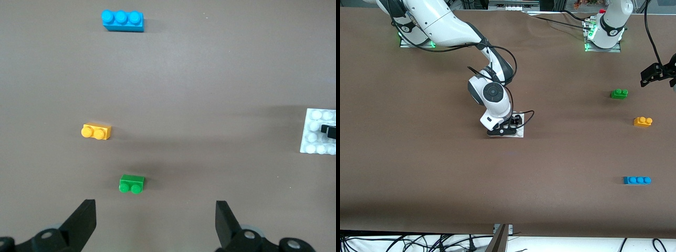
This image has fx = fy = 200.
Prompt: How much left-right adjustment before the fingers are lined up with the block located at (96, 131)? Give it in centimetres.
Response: left by 17 cm

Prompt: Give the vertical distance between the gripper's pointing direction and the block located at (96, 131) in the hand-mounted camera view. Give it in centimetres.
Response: up by 2 cm

